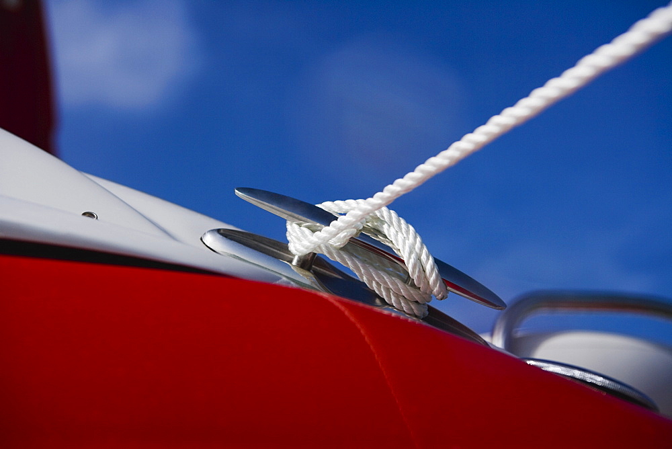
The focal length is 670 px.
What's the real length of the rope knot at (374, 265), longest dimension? 120 millimetres
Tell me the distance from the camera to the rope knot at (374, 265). 469 millimetres
